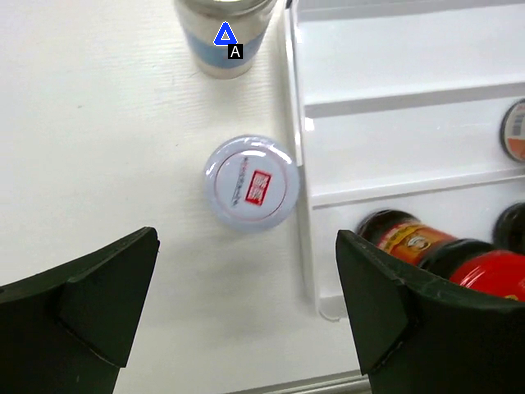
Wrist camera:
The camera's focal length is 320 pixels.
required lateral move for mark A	Left
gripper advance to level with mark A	4 inches
